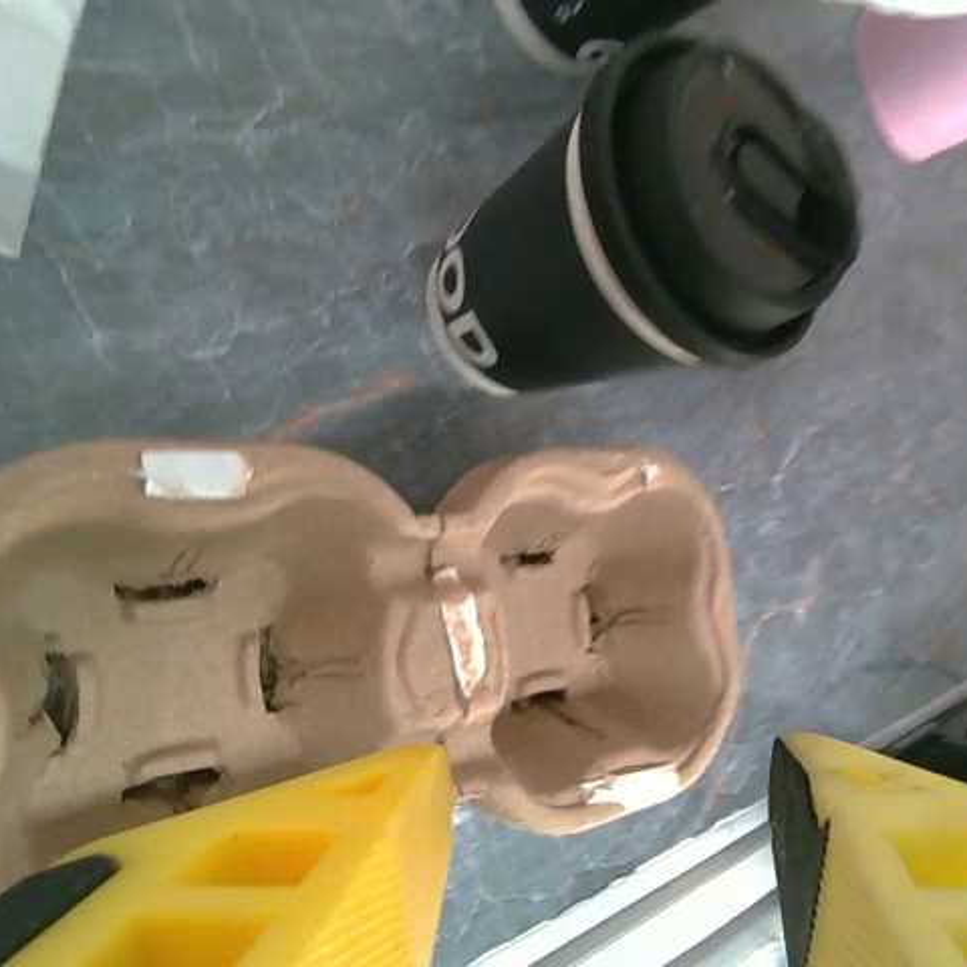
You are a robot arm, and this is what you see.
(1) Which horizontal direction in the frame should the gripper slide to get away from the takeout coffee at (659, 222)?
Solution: Left.
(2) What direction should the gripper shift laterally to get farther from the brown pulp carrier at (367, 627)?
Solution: Right.
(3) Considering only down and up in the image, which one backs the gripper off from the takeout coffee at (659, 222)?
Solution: Down.
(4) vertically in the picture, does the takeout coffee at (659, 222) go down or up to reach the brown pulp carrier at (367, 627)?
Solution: Down.
